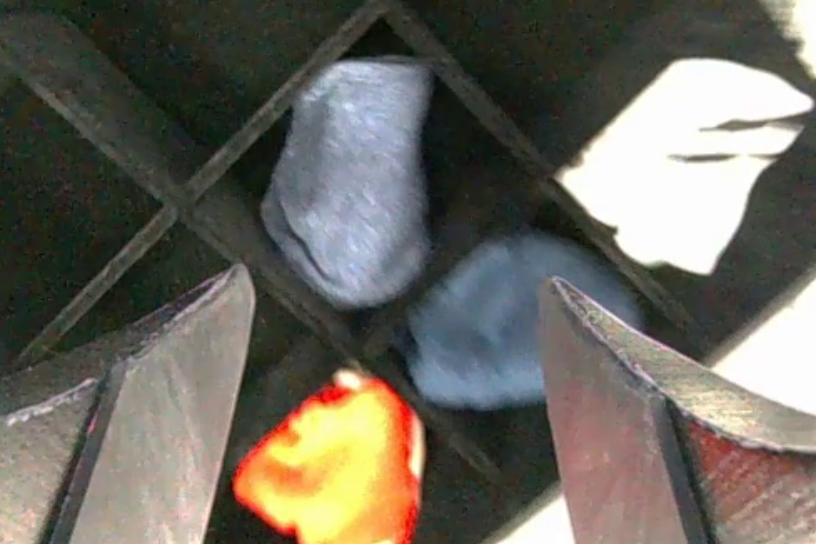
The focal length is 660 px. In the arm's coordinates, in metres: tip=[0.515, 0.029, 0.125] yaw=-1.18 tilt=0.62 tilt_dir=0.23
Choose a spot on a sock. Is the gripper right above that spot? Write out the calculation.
Sock: pixel (346, 197)
Spot straight below the gripper: (380, 211)
Error right in the picture ≈ -0.011 m
Error up in the picture ≈ 0.005 m
Picture right, in the arm's axes = (cos(yaw), sin(yaw)) = (cos(-1.18), sin(-1.18)) = (0.381, -0.925)
Picture up, in the arm's axes = (-sin(yaw), cos(yaw)) = (0.925, 0.381)
Move = error right · picture right + error up · picture up = -0.011 · (0.381, -0.925) + 0.005 · (0.925, 0.381) = (0.000, 0.012) m
New position = tip + move = (0.515, 0.029) + (0.000, 0.012) = (0.515, 0.041) m
Length of the move = √(0.000² + 0.012²) = 0.012 m
Lined up (within 0.02 m)? 0.012 < 0.02, so yes
